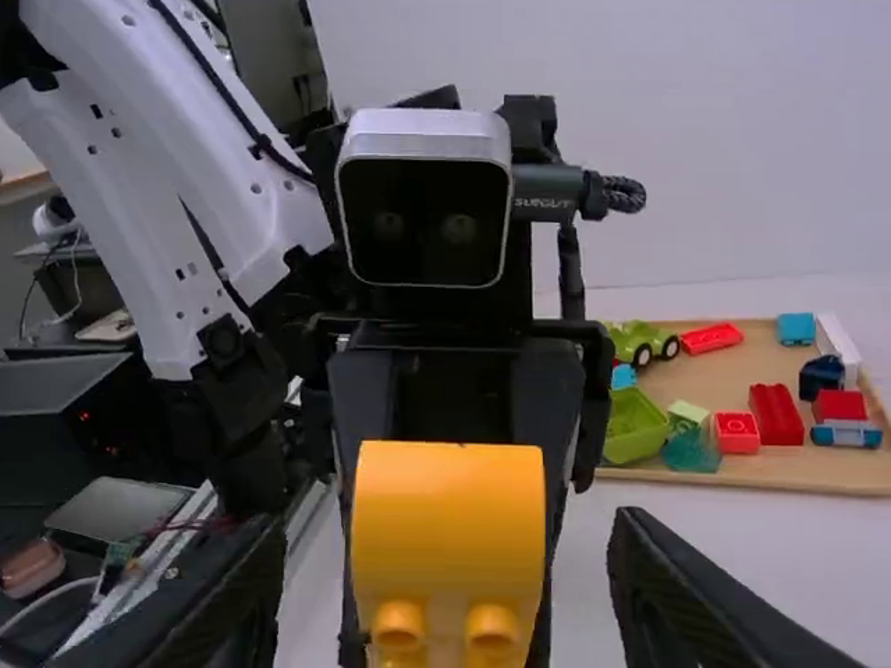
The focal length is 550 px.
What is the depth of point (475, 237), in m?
0.139
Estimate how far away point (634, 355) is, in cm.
58.1
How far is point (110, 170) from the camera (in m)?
0.322
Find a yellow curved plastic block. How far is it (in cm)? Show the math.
Location: (448, 522)
Endpoints: (350, 554), (545, 554)
Apparent span = 545 − 350 = 195 px
Actual span ≈ 3.1 cm
Depth = focal length × actual span / apparent span = 550 × 3.1 / 195 = 8.7 cm
